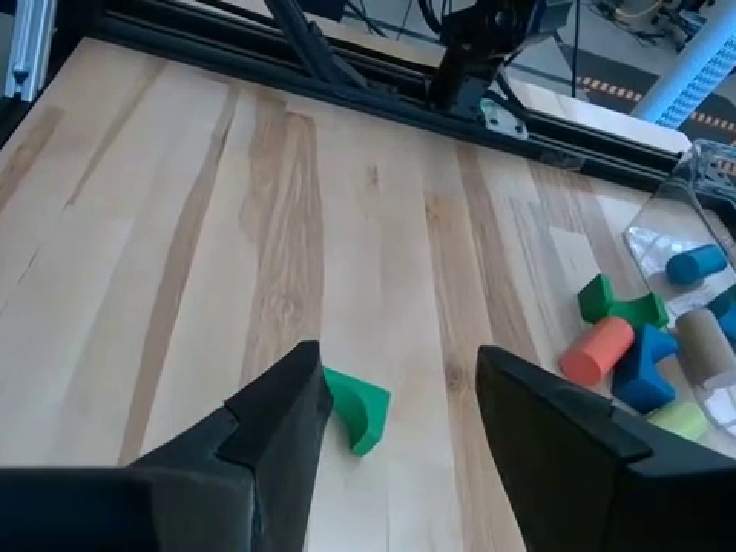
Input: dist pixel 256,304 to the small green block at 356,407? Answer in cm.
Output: 9.8
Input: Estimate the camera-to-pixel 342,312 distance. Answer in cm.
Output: 34.2
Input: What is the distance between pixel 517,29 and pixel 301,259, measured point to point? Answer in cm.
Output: 28.4
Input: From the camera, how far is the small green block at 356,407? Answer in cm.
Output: 27.7
